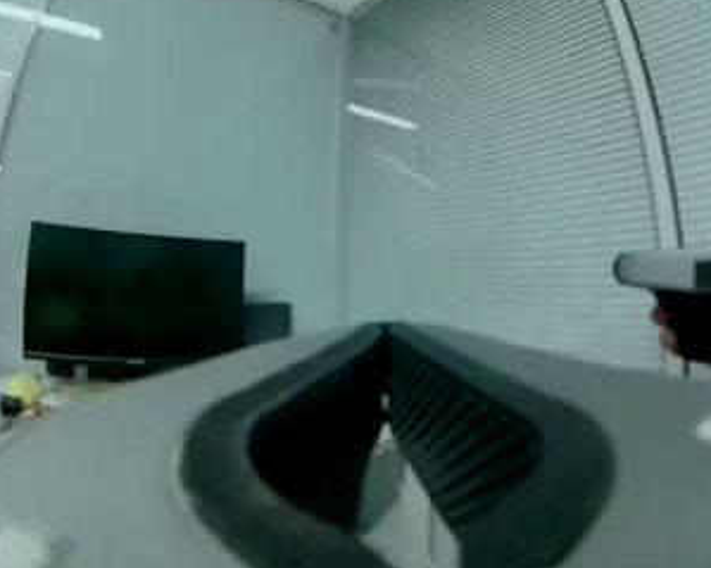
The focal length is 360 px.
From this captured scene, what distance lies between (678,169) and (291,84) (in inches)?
52.68

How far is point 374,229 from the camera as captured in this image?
1.32 m

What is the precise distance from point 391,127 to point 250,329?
2.880ft

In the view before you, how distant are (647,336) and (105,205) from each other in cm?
145.4

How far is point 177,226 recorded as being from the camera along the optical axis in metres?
1.12

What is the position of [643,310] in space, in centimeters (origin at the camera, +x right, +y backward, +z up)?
(59.5, -66.5, -9.6)

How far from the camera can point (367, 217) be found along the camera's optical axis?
4.427ft

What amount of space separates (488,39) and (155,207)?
3.892 ft

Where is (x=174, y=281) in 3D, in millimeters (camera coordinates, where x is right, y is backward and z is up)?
(-506, -983, -15)

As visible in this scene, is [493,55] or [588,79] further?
[493,55]

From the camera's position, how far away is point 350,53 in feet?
4.52

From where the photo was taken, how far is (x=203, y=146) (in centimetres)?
112.7

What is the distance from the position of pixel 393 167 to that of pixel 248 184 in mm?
535

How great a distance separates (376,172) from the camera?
129.4 centimetres

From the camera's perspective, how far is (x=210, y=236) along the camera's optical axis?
119.1 cm

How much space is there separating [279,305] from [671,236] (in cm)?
116.1

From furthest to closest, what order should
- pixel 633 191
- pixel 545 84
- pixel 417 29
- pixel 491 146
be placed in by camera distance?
pixel 417 29, pixel 491 146, pixel 545 84, pixel 633 191

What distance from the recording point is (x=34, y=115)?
79.6 centimetres

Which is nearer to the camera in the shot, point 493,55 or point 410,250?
point 493,55

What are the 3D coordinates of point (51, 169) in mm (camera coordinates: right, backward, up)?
(-924, -863, 269)

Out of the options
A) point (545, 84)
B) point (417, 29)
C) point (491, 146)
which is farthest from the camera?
point (417, 29)

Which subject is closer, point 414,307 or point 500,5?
point 500,5

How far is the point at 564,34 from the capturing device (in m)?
0.68
